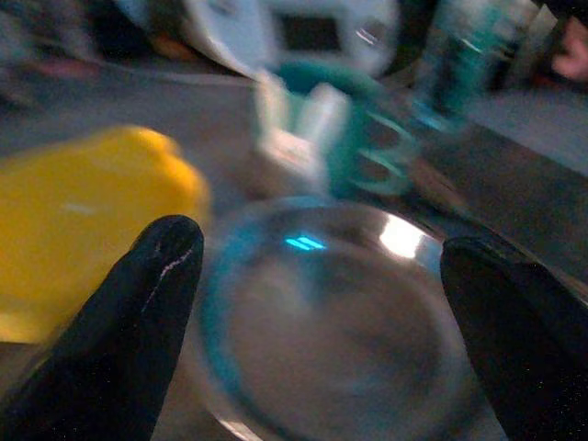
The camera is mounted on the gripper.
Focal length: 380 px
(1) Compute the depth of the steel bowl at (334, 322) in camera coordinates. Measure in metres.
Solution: ~0.195 m
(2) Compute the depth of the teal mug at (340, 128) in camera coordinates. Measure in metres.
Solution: ~0.269 m
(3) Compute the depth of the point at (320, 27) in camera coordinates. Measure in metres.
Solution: ~0.453 m
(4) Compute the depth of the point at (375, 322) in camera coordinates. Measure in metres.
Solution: ~0.200 m
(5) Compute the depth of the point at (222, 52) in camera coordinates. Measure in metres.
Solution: ~0.443 m
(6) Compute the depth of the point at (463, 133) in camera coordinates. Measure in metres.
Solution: ~0.418 m
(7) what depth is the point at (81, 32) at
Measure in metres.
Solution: ~0.430 m
